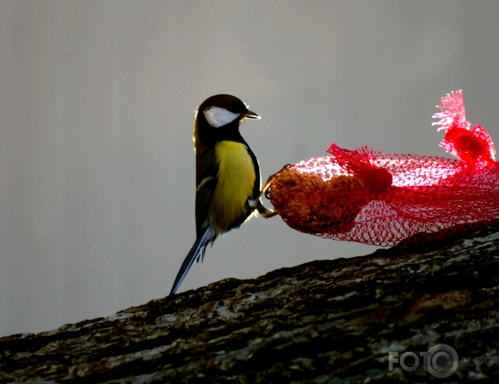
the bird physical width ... 4.7 centimeters
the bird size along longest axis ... 13.8 centimeters
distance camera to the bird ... 58.4 centimeters
